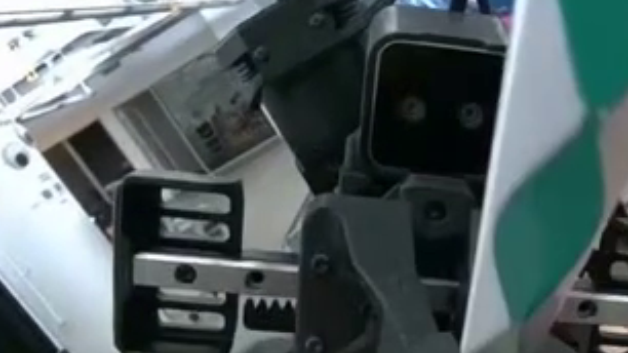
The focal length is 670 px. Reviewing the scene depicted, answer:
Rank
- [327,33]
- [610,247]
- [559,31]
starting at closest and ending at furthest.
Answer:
1. [559,31]
2. [610,247]
3. [327,33]

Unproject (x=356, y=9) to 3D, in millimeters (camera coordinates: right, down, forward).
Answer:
(18, -67, 276)

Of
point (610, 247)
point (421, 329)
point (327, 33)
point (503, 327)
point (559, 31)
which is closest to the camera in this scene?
point (559, 31)

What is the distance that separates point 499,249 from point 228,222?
0.152m

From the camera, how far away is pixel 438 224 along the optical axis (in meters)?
0.201

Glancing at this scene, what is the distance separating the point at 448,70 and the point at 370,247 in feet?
0.216

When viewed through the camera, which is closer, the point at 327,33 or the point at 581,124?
the point at 581,124

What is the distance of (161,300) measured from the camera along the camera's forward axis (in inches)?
8.48

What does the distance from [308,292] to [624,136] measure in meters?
0.139

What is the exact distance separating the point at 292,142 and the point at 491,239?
0.213 m

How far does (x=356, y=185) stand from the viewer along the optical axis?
0.743 ft

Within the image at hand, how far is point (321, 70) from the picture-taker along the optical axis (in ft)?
0.894

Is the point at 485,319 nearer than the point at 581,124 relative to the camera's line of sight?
No

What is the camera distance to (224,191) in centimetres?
21.1

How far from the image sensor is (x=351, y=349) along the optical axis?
18.5 cm

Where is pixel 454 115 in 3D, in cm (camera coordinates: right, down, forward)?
(4.6, -1.9, 21.2)

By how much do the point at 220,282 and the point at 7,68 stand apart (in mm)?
4920

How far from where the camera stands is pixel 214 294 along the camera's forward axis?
0.217 m

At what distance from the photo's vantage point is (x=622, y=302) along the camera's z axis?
0.190 meters

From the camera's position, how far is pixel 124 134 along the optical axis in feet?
16.511

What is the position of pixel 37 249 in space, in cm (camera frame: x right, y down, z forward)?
(-161.7, 45.0, 426.2)

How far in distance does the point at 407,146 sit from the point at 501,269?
14.9 cm

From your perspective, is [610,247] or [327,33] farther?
[327,33]
